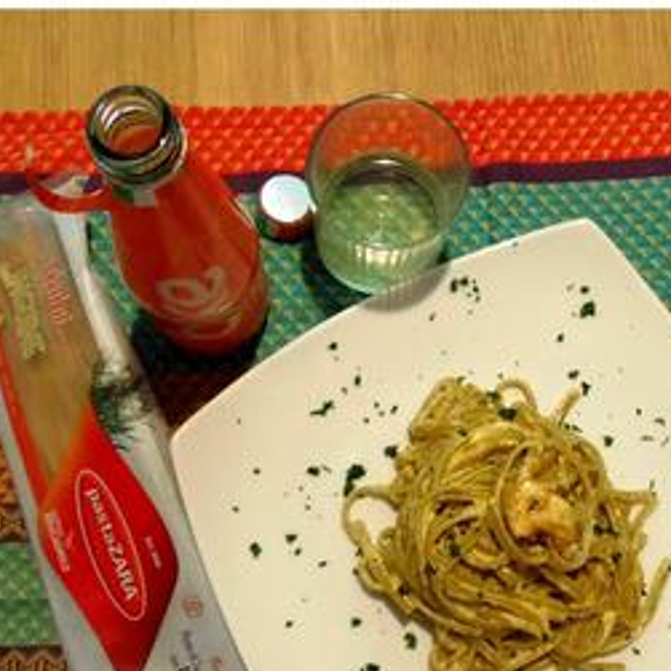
1. Would you mind estimating how wide the clear drinking glass @ (386,188) is? Give it in m. Just the number.
0.082
2. Between the clear drinking glass @ (386,188) and the white square plate @ (348,629), how far is it? Give it in m. Just the number.
0.182
